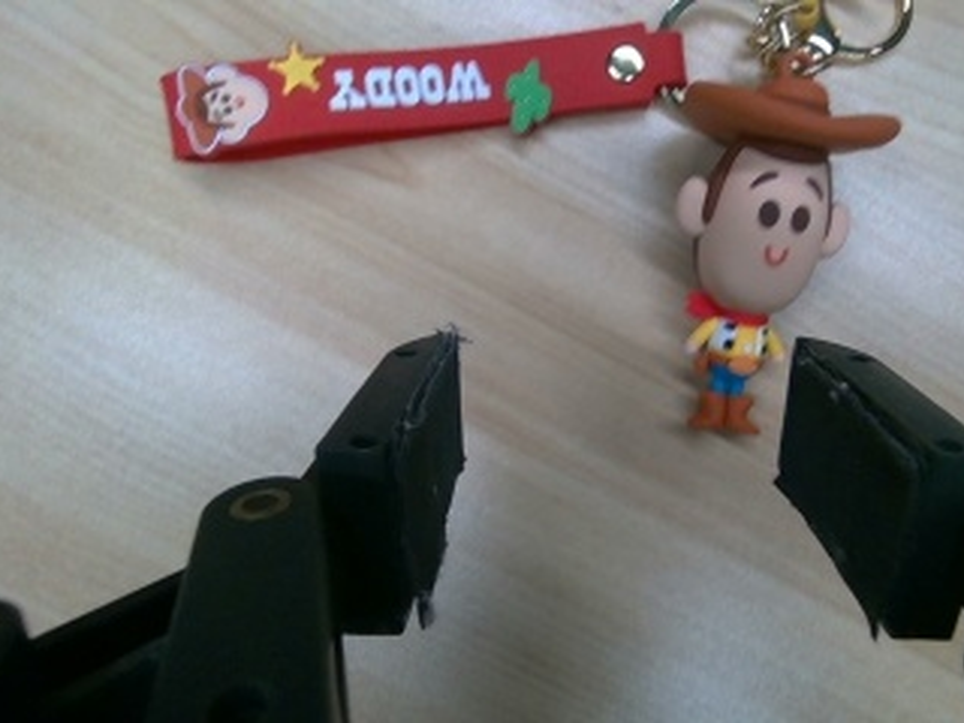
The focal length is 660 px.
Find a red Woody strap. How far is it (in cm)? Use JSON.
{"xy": [290, 103], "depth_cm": 13.1}
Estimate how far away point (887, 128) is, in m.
0.118
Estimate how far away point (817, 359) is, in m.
0.093
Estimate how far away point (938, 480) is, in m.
0.070
